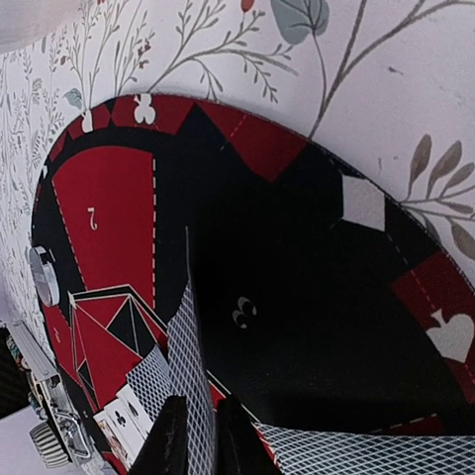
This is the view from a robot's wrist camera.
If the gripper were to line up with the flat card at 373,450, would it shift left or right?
Right.
